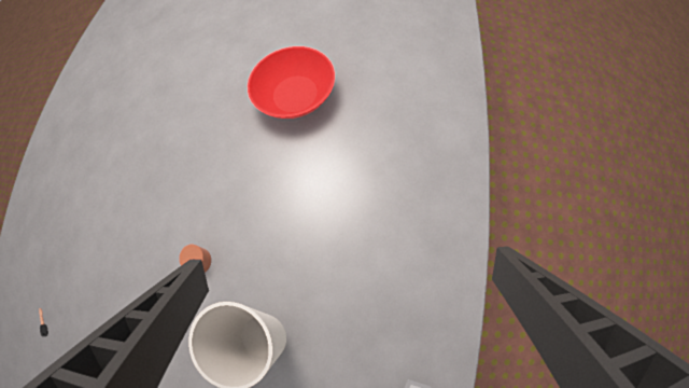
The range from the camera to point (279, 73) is 46.9 centimetres.
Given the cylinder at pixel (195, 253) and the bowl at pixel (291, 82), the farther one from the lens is the bowl.
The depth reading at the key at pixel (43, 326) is 37.4 centimetres.
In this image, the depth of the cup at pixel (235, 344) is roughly 34.5 centimetres.
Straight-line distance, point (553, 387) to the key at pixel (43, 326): 134.3 centimetres.
